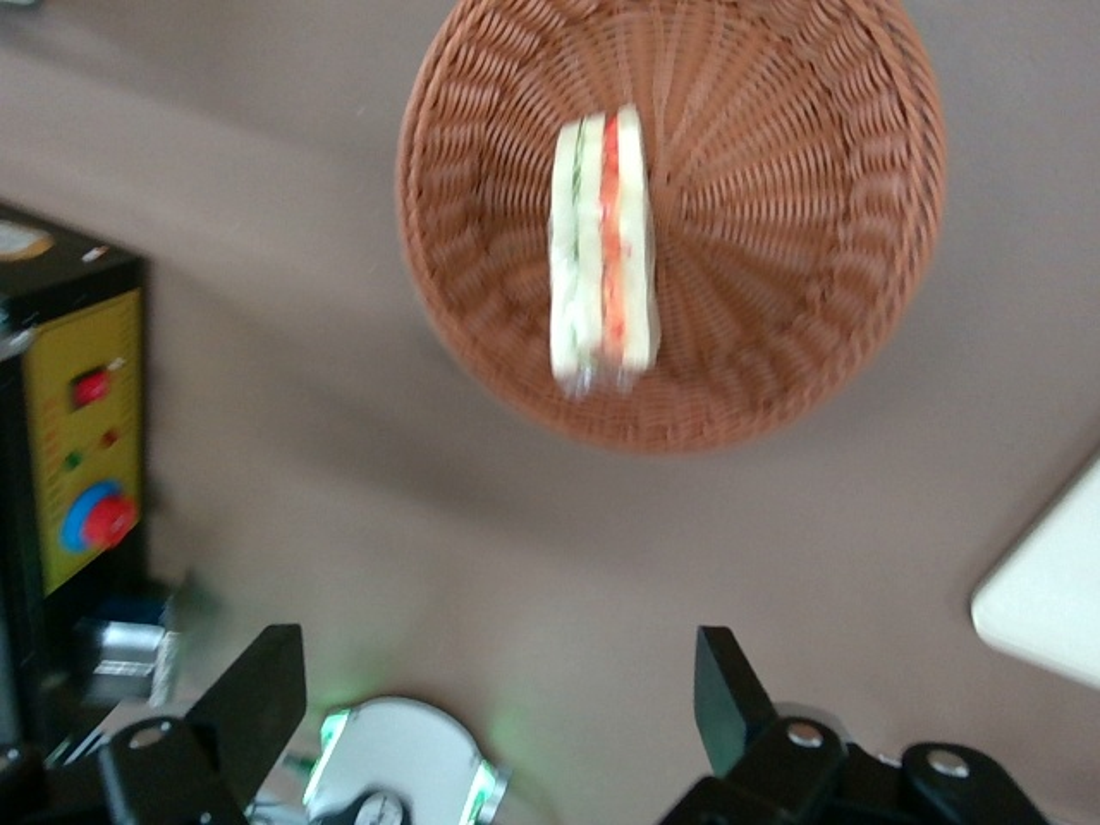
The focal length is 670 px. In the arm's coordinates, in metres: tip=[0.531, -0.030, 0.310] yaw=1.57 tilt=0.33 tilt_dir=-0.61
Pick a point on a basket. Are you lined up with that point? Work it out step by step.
Basket: pixel (793, 121)
Spot straight below the gripper: (601, 364)
Gap right in the image: about 0.092 m
Gap up in the image: about 0.110 m
Image right, in the arm's axes = (cos(yaw), sin(yaw)) = (cos(1.57), sin(1.57)) = (0.001, 1.000)
Image up, in the arm's axes = (-sin(yaw), cos(yaw)) = (-1.000, 0.001)
Move = gap right * image right + gap up * image up = 0.092 * (0.001, 1.000) + 0.110 * (-1.000, 0.001) = (-0.110, 0.092) m
New position = tip + move = (0.531, -0.030) + (-0.110, 0.092) = (0.421, 0.062) m
Distance to move = sqrt((-0.110)^2 + 0.092^2) = 0.143 m
Lined up (within 0.02 m)? 0.143 >= 0.02, so no
